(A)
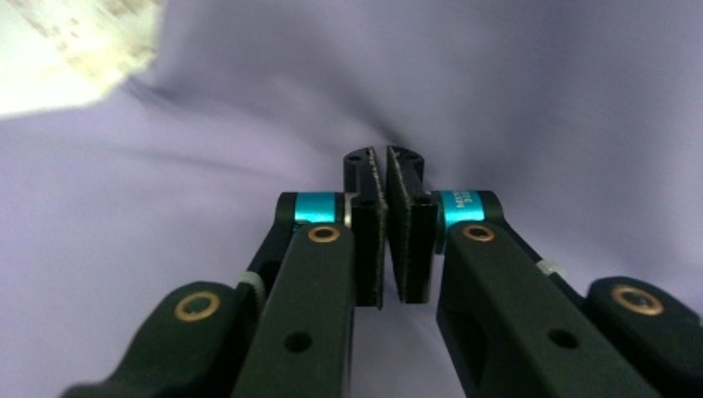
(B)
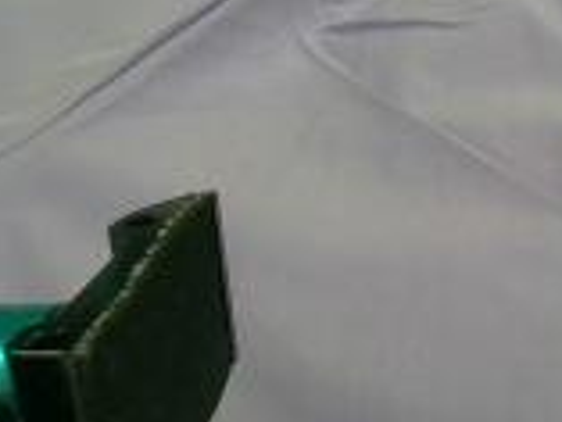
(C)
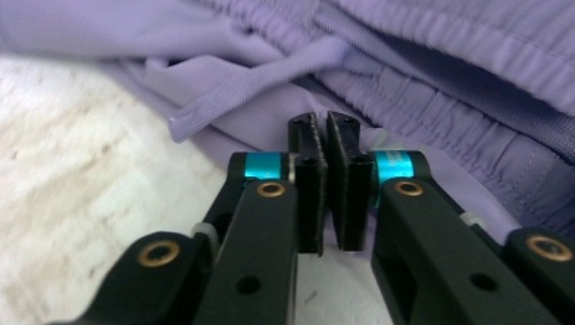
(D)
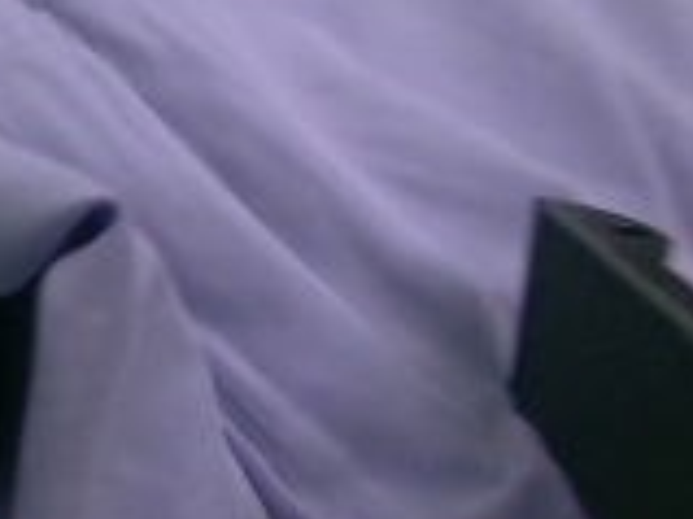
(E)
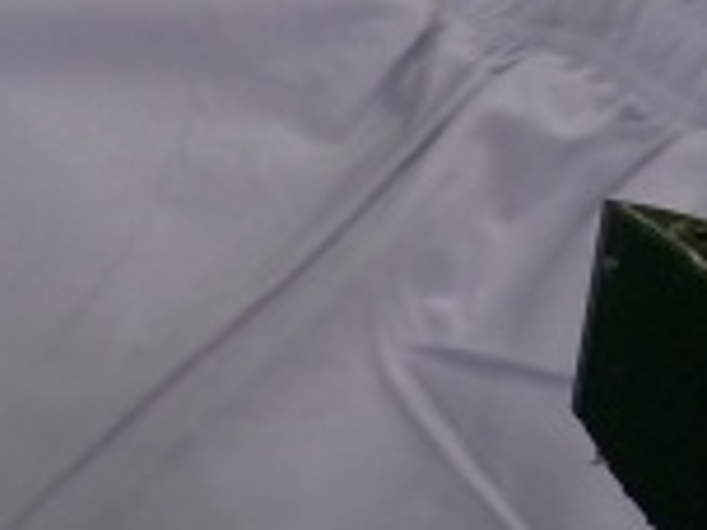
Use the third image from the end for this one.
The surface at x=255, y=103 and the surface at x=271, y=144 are 1.4cm apart.
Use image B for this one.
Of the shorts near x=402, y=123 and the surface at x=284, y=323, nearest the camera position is the surface at x=284, y=323.
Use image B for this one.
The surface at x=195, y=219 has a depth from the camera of 10.8cm.
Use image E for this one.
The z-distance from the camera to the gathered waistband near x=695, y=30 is 27.0cm.
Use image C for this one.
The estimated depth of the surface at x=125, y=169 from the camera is 11.1cm.
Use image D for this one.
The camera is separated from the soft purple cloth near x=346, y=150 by 11.9cm.
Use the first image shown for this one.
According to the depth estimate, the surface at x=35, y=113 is 12.8cm from the camera.
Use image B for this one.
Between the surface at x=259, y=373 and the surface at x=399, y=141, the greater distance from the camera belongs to the surface at x=399, y=141.
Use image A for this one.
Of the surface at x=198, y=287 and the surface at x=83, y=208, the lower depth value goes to the surface at x=198, y=287.
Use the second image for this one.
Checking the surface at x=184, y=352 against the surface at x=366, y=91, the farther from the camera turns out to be the surface at x=366, y=91.
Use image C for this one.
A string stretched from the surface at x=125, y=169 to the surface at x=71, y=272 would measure 3.5cm.
